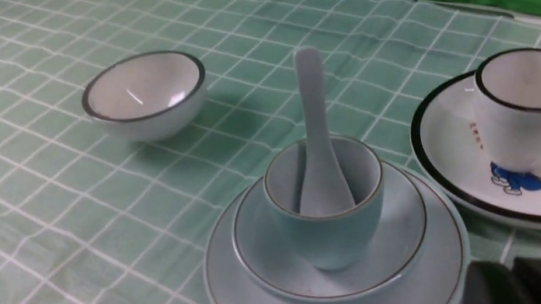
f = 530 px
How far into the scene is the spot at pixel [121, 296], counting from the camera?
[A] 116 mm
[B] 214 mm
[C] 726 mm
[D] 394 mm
D
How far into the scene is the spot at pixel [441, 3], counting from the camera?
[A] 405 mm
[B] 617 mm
B
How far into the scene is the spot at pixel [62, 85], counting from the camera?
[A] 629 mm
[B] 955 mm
A
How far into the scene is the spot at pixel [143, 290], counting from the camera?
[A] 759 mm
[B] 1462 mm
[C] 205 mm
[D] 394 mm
D
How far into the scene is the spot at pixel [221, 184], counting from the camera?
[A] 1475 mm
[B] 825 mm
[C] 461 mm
C
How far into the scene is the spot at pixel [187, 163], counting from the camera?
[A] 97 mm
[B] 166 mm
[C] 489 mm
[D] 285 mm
C
